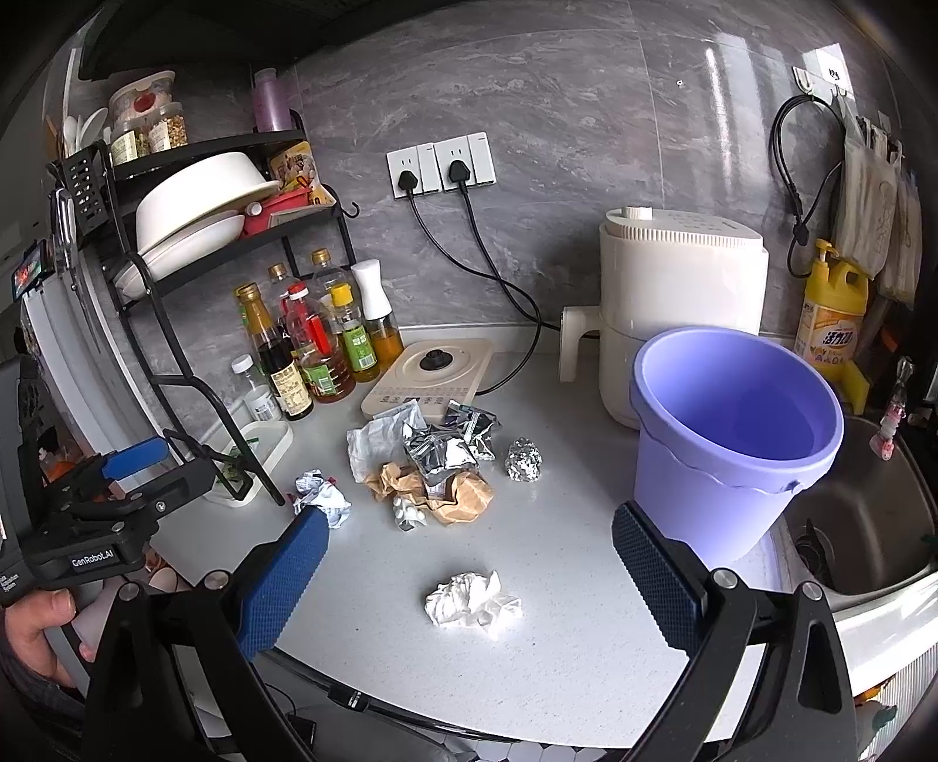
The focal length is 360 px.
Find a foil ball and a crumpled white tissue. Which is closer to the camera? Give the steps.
Foil ball: pixel (523, 461), depth ≈ 38.1 cm
Crumpled white tissue: pixel (472, 604), depth ≈ 27.8 cm
Compare the depths: 27.8 < 38.1
Answer: crumpled white tissue
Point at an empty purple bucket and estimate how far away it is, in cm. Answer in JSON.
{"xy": [732, 434], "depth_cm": 32.1}
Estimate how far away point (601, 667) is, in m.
0.219
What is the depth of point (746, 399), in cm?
29.7
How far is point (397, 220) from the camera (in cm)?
56.8
